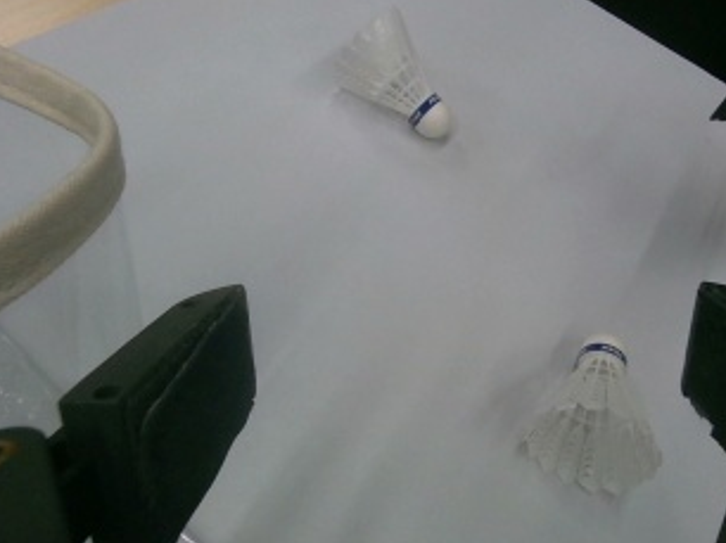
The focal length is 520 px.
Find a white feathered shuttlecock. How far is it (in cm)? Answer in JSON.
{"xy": [589, 442], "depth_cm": 27.4}
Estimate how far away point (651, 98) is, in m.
0.427
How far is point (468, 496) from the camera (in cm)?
25.1
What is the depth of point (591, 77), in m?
0.424
